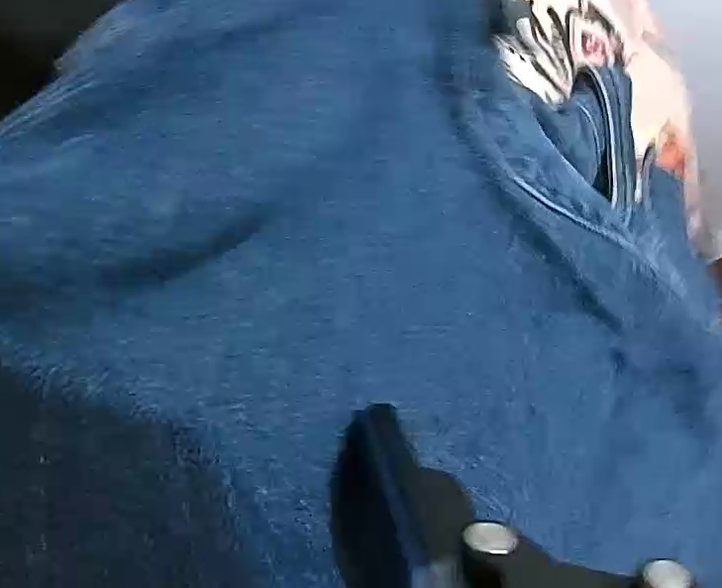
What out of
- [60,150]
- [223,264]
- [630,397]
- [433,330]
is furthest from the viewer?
[630,397]

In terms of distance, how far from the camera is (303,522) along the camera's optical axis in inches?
4.10

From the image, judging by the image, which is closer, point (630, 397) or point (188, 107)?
point (188, 107)

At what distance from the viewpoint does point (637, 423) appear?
20.7cm

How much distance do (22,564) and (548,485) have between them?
13.7cm

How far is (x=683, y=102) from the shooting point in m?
0.630

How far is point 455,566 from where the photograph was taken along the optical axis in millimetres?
74

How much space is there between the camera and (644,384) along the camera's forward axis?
215 mm

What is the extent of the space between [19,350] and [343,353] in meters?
0.062

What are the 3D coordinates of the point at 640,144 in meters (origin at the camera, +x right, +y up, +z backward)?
(0.268, 0.135, -0.520)

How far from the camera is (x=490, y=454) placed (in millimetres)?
147

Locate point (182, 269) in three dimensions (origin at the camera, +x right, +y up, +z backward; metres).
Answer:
(-0.030, 0.004, -0.100)

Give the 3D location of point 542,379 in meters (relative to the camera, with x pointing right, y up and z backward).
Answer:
(0.053, -0.024, -0.170)

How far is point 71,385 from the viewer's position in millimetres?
86

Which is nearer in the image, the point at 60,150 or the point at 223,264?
the point at 60,150

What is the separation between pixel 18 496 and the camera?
0.075 m

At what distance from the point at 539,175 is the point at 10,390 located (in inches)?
6.18

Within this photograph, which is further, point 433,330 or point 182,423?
point 433,330

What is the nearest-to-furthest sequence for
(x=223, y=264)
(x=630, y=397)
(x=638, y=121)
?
(x=223, y=264) → (x=630, y=397) → (x=638, y=121)

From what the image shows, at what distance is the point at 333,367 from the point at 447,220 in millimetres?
54

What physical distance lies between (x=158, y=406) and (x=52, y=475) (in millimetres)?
21

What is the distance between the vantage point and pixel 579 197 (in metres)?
0.190
